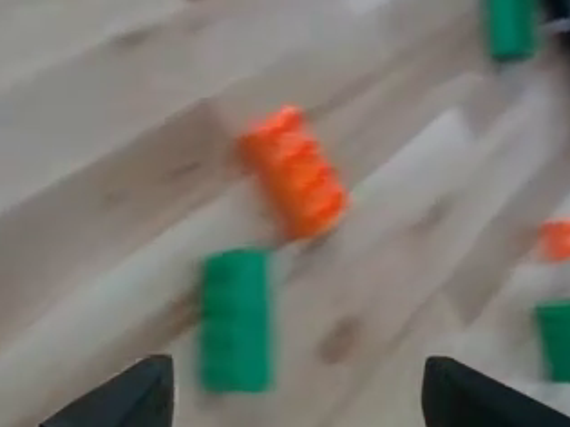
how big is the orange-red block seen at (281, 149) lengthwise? At full length, the orange-red block seen at (281, 149) measures close to 63 mm.
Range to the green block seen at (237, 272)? The scene depth at the green block seen at (237, 272) is 264 mm.
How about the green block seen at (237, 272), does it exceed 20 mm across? yes
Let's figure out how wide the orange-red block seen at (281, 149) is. The orange-red block seen at (281, 149) measures 36 mm across.
